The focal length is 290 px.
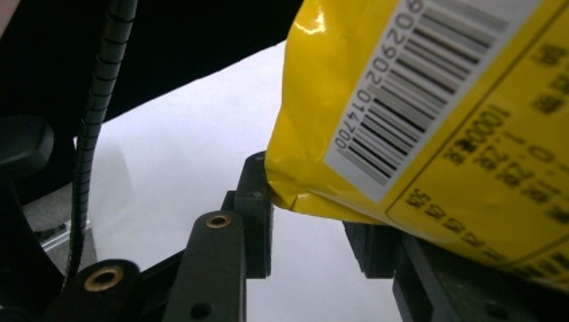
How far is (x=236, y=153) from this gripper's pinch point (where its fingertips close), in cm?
20.9

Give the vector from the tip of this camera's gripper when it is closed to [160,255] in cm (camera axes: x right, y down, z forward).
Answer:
(-11.3, 7.4, 13.4)

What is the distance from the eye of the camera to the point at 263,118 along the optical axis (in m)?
0.35

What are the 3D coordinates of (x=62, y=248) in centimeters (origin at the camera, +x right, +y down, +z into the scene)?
(-83.2, 33.1, 108.6)

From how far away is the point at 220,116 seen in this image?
362 mm

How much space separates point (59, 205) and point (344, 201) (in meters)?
1.45

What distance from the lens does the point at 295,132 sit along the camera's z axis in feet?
0.25

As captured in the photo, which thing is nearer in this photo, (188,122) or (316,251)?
(316,251)

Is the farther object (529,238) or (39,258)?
(39,258)

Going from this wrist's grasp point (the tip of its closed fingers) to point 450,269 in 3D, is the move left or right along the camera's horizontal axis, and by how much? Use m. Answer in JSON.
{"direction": "right", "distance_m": 0.024}

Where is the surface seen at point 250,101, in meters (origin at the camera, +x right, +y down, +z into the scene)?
(-0.043, -0.076, 0.373)

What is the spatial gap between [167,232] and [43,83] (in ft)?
2.77

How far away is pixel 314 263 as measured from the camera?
0.22 m

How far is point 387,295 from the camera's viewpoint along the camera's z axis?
194mm

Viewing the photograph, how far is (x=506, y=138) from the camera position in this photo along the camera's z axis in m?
0.04

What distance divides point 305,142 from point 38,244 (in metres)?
0.40

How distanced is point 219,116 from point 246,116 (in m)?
0.04

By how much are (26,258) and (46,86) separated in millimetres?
714

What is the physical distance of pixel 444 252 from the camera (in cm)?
6.2

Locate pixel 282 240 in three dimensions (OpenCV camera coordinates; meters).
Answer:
(-0.001, 0.065, 0.235)

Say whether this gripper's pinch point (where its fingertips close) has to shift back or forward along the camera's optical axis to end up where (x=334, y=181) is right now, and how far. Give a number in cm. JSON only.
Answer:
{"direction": "back", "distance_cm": 4.4}

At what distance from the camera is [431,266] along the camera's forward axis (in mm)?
58

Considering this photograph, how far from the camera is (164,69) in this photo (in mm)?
828

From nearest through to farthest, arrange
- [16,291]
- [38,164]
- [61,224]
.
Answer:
[38,164], [16,291], [61,224]

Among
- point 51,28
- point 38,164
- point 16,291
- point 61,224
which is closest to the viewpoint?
point 38,164

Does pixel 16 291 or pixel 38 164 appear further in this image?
pixel 16 291
